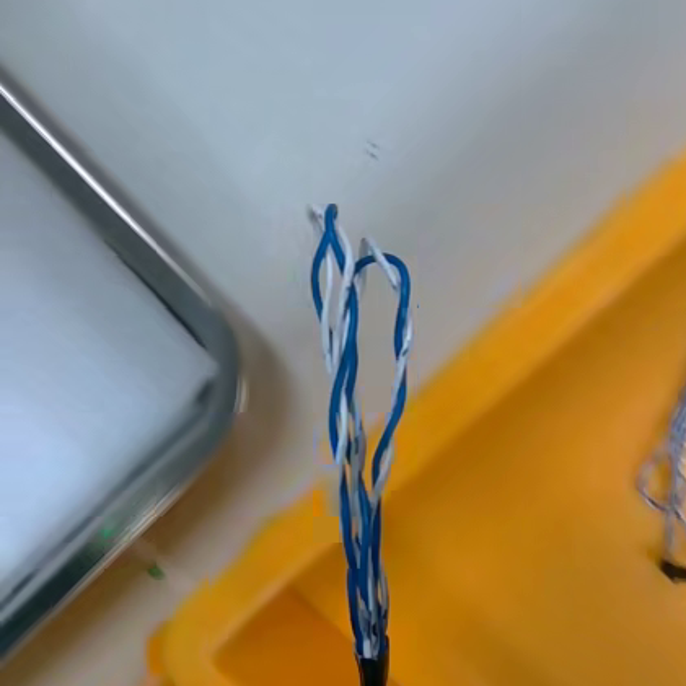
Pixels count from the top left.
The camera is 24.2 centimeters above the table.
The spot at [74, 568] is 3.3 centimeters above the table.
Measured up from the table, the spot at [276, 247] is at 0.0 centimeters.
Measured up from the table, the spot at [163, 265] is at 3.4 centimeters.
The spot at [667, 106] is 0.0 centimeters above the table.
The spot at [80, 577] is 3.3 centimeters above the table.
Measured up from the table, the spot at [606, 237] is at 6.4 centimeters.
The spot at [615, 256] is 6.5 centimeters above the table.
